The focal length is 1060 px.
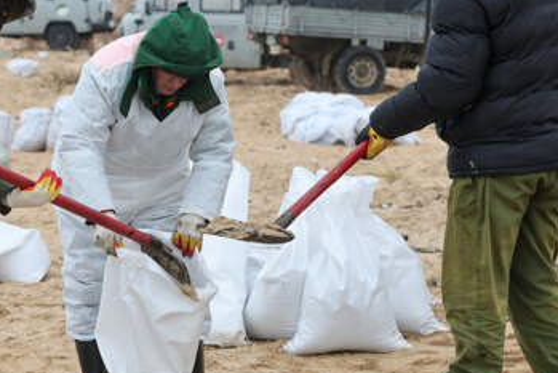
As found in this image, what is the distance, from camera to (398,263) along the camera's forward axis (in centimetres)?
473

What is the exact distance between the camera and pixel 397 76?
60.9 feet

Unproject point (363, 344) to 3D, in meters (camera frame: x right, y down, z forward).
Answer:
(0.35, 0.66, 4.43)

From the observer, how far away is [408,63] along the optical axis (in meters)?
15.8

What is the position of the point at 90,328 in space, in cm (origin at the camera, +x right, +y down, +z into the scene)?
(-62, 47, 348)

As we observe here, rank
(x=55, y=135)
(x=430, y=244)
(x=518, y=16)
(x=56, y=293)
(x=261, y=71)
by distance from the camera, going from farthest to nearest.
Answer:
(x=261, y=71), (x=55, y=135), (x=430, y=244), (x=56, y=293), (x=518, y=16)

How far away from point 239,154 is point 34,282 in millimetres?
4422

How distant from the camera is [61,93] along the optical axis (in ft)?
49.2

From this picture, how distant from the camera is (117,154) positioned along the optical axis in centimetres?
336

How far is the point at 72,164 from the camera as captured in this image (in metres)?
3.15

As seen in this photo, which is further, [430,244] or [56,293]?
[430,244]

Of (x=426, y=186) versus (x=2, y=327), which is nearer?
(x=2, y=327)

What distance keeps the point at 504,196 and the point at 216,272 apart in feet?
6.10

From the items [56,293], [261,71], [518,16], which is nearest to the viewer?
[518,16]

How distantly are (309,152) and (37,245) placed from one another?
4671 millimetres

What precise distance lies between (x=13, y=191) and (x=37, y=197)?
0.16m

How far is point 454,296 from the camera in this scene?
3.25 m

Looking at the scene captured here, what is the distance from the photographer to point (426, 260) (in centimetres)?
607

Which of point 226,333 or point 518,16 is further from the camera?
point 226,333

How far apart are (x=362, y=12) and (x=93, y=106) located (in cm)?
1225

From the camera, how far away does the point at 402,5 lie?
15.3 m

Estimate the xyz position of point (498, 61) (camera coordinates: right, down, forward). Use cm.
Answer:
(64, -36, 310)

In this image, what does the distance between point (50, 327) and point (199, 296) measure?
1740 mm
